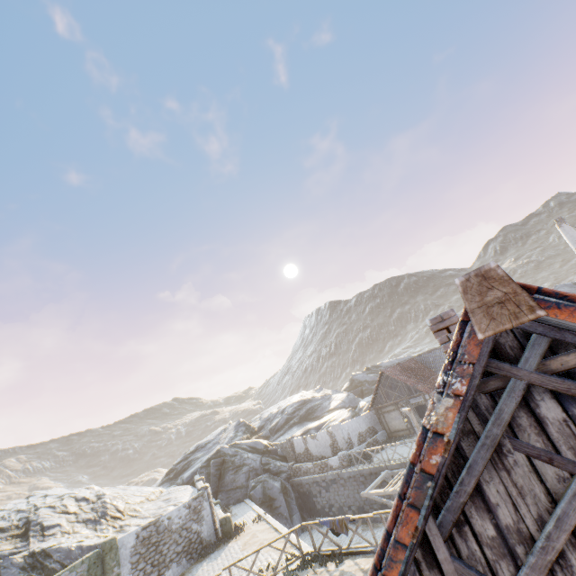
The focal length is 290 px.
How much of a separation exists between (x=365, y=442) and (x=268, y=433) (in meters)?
15.4

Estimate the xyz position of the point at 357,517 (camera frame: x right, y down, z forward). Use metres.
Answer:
(2.74, 9.03, 11.30)

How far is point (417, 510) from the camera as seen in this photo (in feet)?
4.98

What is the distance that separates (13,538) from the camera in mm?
17359

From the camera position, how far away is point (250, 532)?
17469mm

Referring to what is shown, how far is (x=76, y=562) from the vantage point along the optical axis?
41.9ft

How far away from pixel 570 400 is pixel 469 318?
93 cm

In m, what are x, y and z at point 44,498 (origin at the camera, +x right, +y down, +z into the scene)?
(-18.93, 16.34, 22.39)

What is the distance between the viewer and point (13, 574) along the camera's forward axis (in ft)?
43.7

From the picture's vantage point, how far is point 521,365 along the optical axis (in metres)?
1.84

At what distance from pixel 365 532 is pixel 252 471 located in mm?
11209

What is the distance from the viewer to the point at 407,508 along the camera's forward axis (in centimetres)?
155

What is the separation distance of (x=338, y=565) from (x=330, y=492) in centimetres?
1403

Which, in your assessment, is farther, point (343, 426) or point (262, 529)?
point (343, 426)

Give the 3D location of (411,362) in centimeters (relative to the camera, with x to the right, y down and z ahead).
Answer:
(1307, 784, 3041)

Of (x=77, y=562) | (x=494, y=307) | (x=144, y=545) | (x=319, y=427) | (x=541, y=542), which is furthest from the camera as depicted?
(x=319, y=427)

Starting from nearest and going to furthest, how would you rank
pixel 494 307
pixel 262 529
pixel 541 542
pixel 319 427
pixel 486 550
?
pixel 494 307
pixel 541 542
pixel 486 550
pixel 262 529
pixel 319 427

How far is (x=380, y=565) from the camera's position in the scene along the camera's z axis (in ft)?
5.27

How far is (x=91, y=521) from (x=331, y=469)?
57.1 ft

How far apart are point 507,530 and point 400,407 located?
1069 inches

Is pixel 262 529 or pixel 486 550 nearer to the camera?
pixel 486 550

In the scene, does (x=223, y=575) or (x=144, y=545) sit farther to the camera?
(x=144, y=545)

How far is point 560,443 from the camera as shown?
1.72m
